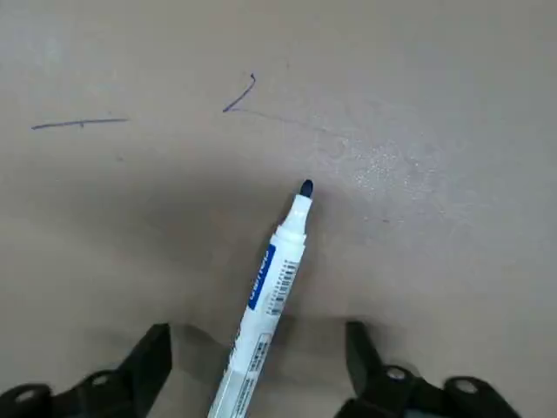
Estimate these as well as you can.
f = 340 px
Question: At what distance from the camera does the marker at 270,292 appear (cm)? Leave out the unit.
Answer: 14.1

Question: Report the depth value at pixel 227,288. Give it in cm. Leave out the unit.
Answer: 15.1

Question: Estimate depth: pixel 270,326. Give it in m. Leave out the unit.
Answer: 0.143

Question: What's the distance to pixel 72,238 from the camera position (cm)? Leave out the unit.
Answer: 15.5

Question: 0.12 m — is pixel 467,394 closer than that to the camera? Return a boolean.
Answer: True

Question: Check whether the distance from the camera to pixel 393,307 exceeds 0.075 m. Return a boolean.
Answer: True

